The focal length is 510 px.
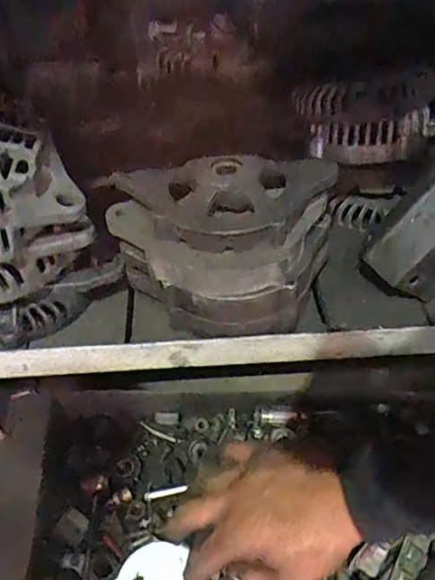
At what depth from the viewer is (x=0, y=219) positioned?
1.215ft

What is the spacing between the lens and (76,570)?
42.8 cm

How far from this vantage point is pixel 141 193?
1.439 feet

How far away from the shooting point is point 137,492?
0.48 meters

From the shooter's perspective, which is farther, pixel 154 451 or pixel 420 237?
pixel 154 451

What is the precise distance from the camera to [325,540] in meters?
0.33

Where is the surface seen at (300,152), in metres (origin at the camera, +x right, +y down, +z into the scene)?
(0.089, -0.147, 0.549)

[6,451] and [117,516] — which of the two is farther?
[6,451]

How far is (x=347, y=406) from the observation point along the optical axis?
0.52 meters

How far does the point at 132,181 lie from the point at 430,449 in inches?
14.94

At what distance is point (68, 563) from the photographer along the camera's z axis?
43.2cm

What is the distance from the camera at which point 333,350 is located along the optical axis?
1.504ft

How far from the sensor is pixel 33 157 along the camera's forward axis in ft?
1.24

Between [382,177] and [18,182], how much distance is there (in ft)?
1.12

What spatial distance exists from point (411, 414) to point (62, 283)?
360mm

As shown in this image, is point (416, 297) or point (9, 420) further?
point (9, 420)

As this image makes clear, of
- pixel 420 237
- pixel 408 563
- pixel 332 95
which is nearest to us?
pixel 408 563

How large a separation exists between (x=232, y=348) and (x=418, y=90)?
380 mm

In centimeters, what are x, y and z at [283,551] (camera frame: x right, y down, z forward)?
(4.4, 17.3, 33.7)

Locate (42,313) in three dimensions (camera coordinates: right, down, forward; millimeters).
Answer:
(-161, 22, 467)

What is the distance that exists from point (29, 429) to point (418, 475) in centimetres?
40.6

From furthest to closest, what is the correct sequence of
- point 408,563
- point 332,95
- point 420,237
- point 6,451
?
point 6,451, point 332,95, point 420,237, point 408,563

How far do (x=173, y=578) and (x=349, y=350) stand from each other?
242 millimetres
